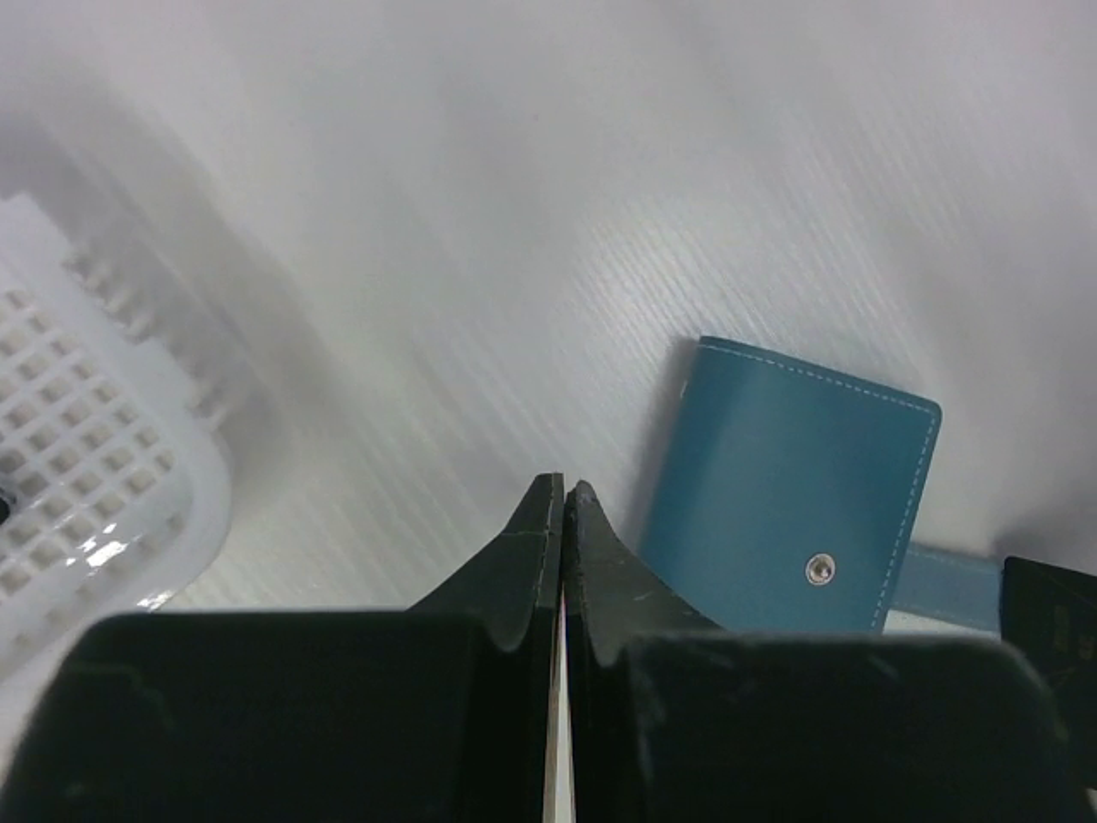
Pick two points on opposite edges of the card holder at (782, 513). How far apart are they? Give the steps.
True size ≈ 7.1 cm
Opposite edges: (664, 466), (908, 535)
Size in pixels = sqrt((908 - 664)^2 + (535 - 466)^2) = 254 px
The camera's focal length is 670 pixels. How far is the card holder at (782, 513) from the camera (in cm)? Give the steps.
Depth = focal length * true size / size in pixels = 670 * 7.1 / 254 = 18.7 cm
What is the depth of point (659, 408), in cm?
18.7
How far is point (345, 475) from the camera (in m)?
0.177
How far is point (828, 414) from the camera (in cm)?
18.3
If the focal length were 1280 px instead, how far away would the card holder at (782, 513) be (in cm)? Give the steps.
Depth = focal length * true size / size in pixels = 1280 * 7.1 / 254 = 35.8 cm
